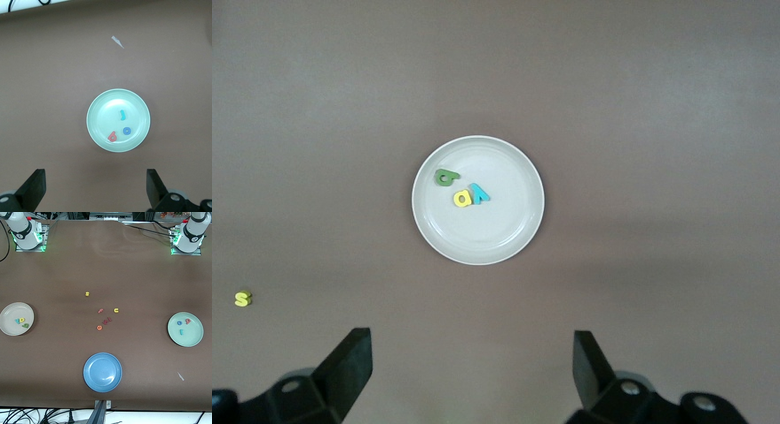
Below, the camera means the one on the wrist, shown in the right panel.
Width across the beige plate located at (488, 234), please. Approximately 20.0 cm.
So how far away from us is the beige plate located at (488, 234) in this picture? 54.5 cm from the camera.
